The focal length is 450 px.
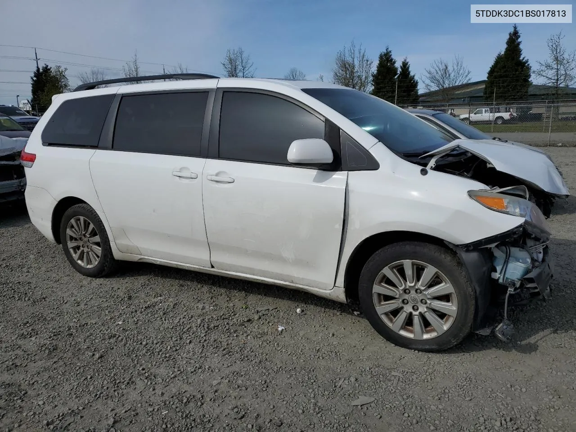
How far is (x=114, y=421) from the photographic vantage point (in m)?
2.55

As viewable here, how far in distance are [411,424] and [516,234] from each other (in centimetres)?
128

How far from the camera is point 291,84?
3.61 meters

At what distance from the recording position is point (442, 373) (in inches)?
114

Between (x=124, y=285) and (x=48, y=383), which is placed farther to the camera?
(x=124, y=285)

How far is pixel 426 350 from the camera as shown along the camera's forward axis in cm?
309

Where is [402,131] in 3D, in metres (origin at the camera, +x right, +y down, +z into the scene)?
(0.94, -0.70, 3.71)

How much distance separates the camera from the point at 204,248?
3809 mm

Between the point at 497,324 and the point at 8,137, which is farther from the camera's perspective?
the point at 8,137

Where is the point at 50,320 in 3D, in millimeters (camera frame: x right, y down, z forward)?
(-2009, 885, 3803)

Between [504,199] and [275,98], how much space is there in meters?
1.81

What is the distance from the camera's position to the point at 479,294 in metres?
2.84

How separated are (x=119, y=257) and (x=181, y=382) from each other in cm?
197

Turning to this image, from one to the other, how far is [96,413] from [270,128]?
2.25 meters

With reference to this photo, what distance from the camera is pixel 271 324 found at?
11.8 ft

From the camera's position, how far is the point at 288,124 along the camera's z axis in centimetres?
343

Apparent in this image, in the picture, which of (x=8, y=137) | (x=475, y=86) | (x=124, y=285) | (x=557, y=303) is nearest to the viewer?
(x=557, y=303)

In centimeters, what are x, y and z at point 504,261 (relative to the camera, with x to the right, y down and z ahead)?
(138, 29, 285)

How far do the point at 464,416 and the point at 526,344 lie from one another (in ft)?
3.19

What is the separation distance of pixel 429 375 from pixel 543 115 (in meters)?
22.8

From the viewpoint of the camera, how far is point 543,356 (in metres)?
3.01

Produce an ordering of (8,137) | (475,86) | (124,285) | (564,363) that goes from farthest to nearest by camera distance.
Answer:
(475,86), (8,137), (124,285), (564,363)

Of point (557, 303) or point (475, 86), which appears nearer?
point (557, 303)
